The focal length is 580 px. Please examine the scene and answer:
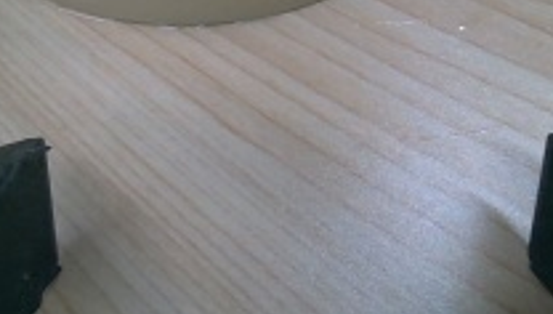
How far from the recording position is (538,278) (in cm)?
10.1

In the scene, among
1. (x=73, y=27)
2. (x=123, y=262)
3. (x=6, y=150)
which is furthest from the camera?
(x=73, y=27)

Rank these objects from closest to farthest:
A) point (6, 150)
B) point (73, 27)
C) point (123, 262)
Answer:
point (6, 150)
point (123, 262)
point (73, 27)

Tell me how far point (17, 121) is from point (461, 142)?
8.6 centimetres

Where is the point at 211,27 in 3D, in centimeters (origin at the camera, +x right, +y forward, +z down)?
(-1.4, 12.1, -2.7)

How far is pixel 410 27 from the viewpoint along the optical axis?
123 millimetres

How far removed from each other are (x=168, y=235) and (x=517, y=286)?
0.060 metres

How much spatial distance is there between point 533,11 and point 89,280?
0.106 meters

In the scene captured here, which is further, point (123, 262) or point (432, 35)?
point (432, 35)

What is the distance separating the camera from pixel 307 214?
10.5 cm

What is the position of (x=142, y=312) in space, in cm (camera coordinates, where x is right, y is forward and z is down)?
(-2.2, 9.6, 2.6)

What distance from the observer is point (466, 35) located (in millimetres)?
123

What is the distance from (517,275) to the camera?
102 mm

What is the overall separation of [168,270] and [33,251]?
0.026m

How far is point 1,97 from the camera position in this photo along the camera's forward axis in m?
0.112

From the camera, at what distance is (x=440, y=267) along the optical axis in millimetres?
102

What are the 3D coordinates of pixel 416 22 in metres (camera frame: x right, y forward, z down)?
(0.030, 0.124, -0.029)

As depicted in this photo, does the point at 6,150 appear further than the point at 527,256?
No

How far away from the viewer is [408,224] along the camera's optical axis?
105 mm

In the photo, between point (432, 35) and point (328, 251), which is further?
point (432, 35)

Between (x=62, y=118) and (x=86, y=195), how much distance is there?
0.017 m

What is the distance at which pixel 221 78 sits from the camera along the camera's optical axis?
0.380ft

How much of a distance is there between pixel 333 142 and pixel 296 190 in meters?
0.012
